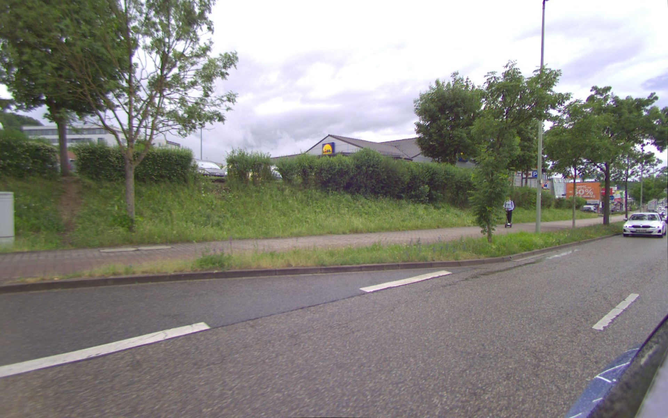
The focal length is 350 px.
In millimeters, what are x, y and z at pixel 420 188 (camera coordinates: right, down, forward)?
(6522, -1106, 24716)

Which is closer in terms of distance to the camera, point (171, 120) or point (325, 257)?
point (325, 257)

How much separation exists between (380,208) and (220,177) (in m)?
9.13

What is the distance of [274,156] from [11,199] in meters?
9.85

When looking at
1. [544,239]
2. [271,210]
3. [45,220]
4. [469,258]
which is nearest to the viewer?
[469,258]

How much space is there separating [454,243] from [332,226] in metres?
5.55

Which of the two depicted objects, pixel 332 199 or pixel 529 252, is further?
pixel 332 199

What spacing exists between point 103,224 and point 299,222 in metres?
7.52

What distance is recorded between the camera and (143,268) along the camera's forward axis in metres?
6.50

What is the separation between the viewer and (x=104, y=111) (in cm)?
980

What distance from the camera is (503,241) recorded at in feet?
38.8

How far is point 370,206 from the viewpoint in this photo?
20328mm

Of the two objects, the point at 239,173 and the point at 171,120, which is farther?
the point at 239,173

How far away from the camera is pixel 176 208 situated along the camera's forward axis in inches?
524

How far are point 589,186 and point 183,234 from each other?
7176 centimetres

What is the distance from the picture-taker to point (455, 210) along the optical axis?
25.2 metres

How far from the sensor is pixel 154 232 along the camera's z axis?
10.4 metres

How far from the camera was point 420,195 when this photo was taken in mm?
24535

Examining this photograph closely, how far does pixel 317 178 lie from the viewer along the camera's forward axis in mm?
19792

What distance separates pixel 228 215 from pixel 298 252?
266 inches

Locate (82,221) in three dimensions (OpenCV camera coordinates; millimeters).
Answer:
(-7735, 479, 10813)

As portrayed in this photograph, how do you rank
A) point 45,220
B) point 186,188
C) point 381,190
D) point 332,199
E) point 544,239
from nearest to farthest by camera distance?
point 45,220 < point 544,239 < point 186,188 < point 332,199 < point 381,190

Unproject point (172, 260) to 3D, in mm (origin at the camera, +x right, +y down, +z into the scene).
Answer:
(-3146, 1061, 6904)
